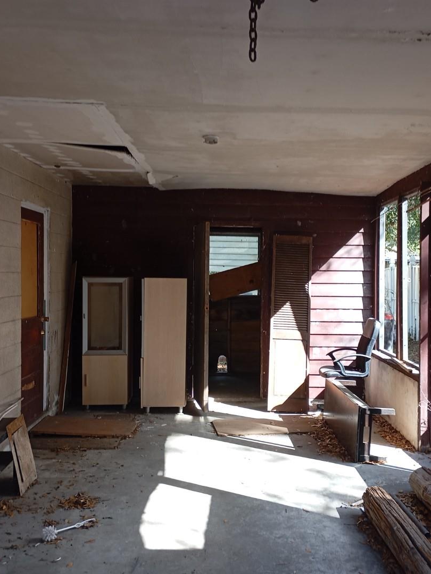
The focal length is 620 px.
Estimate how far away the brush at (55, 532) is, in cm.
362.2
